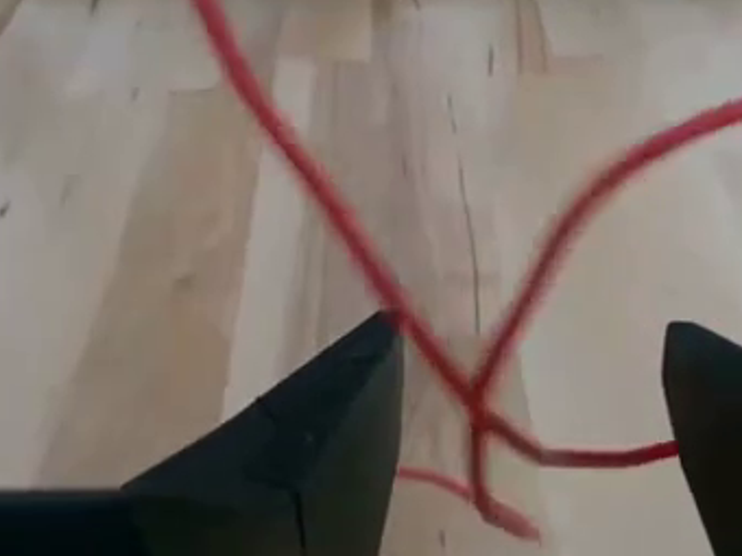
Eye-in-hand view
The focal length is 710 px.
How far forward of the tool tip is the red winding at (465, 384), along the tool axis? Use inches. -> ~3.3 in.
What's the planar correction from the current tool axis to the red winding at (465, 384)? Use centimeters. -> Left: 1.3 cm; down: 6.1 cm.
